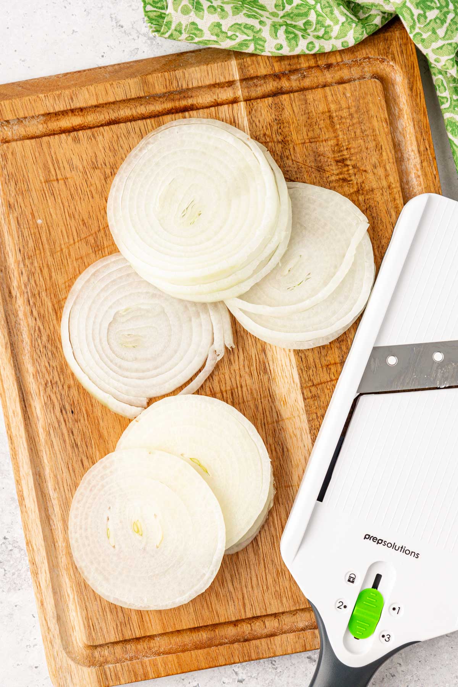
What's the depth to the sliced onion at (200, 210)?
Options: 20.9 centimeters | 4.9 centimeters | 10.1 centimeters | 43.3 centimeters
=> 43.3 centimeters
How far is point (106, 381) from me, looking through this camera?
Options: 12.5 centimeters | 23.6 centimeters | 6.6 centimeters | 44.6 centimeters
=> 44.6 centimeters
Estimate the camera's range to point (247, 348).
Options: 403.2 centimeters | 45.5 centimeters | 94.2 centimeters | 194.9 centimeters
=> 45.5 centimeters
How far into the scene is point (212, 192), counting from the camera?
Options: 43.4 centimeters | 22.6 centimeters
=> 43.4 centimeters
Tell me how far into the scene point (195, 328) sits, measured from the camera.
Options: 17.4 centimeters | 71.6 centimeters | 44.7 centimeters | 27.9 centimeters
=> 44.7 centimeters
